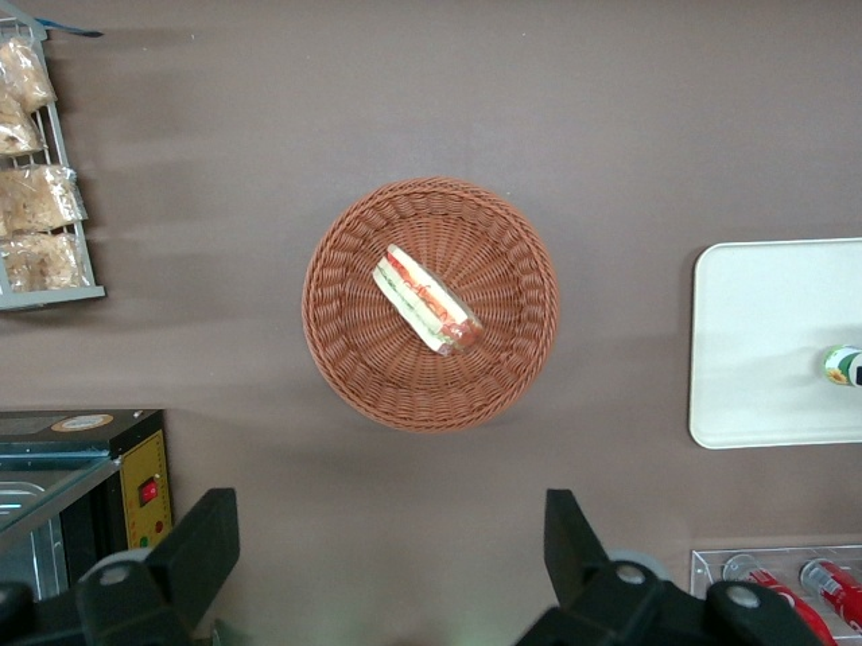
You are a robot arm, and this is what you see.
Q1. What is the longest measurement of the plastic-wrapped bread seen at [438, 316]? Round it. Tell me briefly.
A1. 5 inches end to end.

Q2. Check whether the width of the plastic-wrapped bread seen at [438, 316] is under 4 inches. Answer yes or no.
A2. yes

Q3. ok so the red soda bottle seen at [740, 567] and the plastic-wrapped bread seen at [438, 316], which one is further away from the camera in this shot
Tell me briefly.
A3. The red soda bottle, by depth.

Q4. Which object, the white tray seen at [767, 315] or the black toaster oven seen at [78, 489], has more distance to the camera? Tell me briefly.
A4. The white tray is the more distant one.

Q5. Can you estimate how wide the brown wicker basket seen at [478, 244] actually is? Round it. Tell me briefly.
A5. 11 inches wide.

